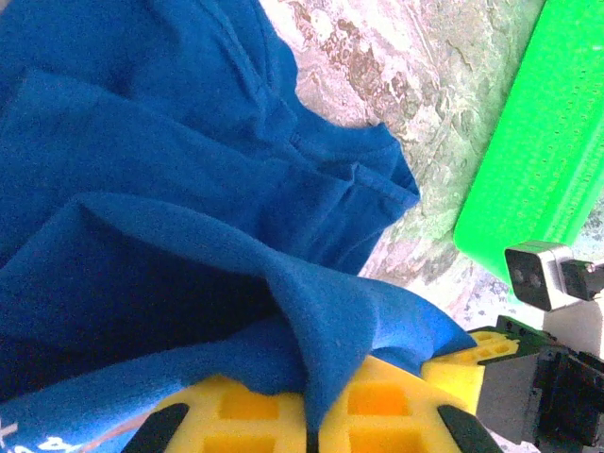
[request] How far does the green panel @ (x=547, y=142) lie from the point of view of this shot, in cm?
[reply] Estimated at 36.3 cm.
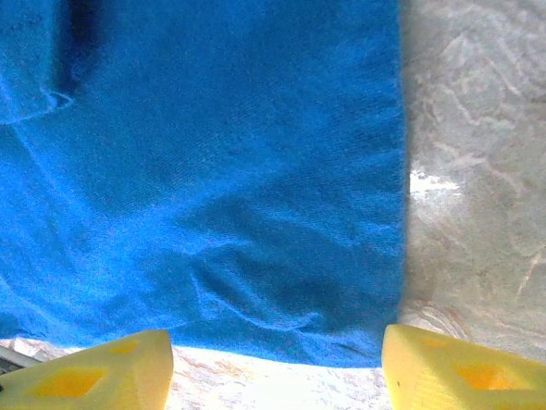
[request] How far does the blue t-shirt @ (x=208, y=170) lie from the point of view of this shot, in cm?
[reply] Estimated at 9.8 cm.
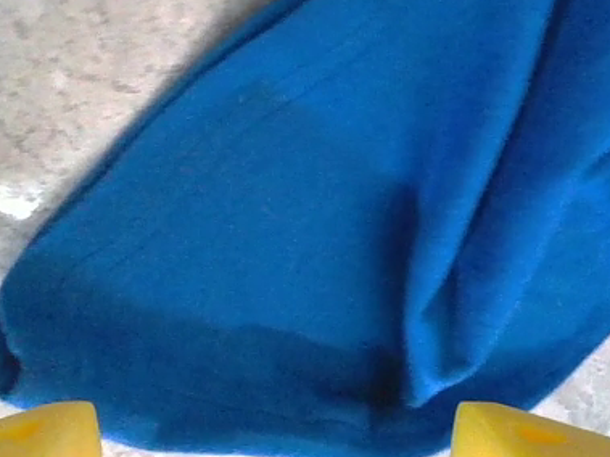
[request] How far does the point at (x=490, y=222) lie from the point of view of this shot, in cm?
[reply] Estimated at 15.8 cm.
